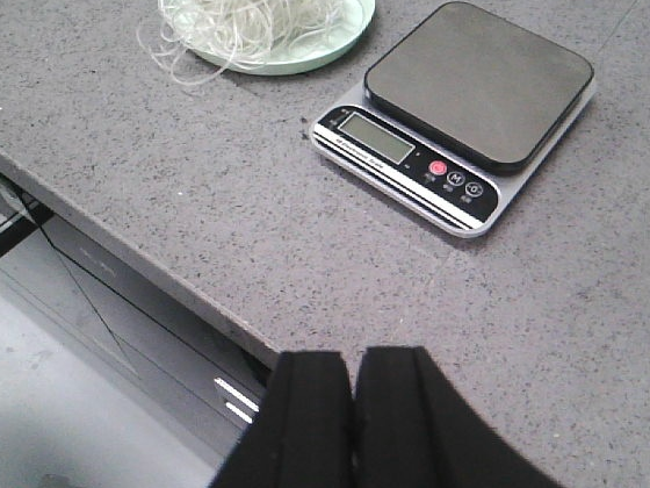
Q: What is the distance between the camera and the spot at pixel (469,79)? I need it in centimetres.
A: 42.5 centimetres
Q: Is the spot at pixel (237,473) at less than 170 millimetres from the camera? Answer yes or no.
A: yes
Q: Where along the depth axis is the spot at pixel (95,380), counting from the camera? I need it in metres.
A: 1.187 metres
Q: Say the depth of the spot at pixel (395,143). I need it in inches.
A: 16.0 inches
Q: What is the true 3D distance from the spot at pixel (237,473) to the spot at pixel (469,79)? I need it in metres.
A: 0.399 metres
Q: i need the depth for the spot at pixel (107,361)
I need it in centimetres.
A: 115.5 centimetres
